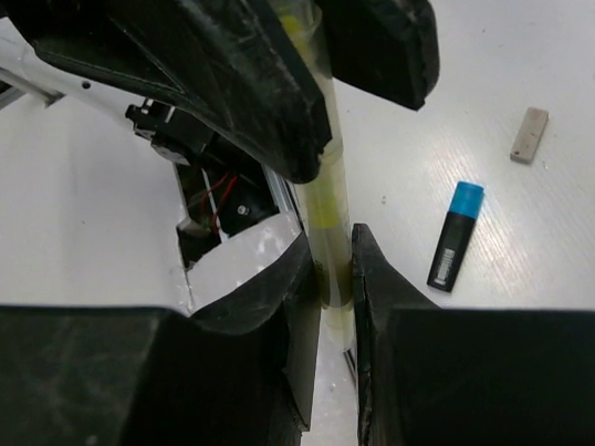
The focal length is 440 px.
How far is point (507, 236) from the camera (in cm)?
40.3
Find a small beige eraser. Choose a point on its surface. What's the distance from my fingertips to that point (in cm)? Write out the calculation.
Where the fingertips would meet: pixel (337, 233), depth ≈ 14.9 cm
Small beige eraser: pixel (535, 120), depth ≈ 42.0 cm
Ahead = object depth - fingertip depth = 42.0 - 14.9 = 27.1 cm
Right of the fingertips ≈ 18.2 cm
Down from the fingertips ≈ -7.5 cm
Distance = √(ahead² + right² + down²) = √(27.1² + 18.2² + (-7.5)²) = 33.5 cm
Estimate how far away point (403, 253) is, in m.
0.428
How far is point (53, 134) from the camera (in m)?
0.646
